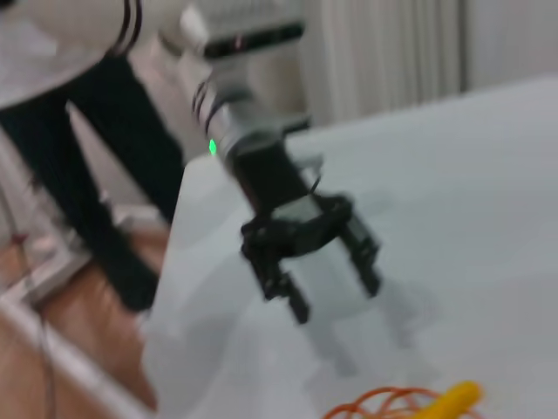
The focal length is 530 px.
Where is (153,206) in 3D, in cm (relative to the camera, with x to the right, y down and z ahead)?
(-34.7, -1.1, 140.4)

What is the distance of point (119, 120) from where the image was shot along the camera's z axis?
4.046 ft

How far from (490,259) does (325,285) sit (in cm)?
15.0

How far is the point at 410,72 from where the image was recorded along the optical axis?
5.685 ft

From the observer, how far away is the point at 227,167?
447 millimetres

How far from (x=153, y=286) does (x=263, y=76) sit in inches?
40.31

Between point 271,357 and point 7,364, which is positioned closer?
point 271,357

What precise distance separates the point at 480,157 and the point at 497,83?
1.000 m

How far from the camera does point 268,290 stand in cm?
34.8

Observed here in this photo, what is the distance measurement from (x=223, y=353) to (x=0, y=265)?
6.351 feet

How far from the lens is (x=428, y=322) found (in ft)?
1.420

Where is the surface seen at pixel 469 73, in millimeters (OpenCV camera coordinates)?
(590, -436, 1699)

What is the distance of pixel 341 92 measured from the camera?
1.783 meters

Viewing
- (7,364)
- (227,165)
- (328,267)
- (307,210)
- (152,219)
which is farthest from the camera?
(152,219)

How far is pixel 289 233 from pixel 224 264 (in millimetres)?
206

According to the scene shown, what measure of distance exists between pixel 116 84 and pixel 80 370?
777mm

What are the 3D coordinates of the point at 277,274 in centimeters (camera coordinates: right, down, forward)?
(-0.5, 4.3, 35.4)

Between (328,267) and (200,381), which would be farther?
(328,267)

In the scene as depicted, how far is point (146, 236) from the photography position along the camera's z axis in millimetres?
2091

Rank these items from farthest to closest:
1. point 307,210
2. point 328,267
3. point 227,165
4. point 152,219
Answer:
point 152,219 > point 328,267 > point 227,165 > point 307,210

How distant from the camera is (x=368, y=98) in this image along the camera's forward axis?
1.786 meters

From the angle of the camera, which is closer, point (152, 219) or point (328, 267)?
point (328, 267)

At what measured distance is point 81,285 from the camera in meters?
1.845
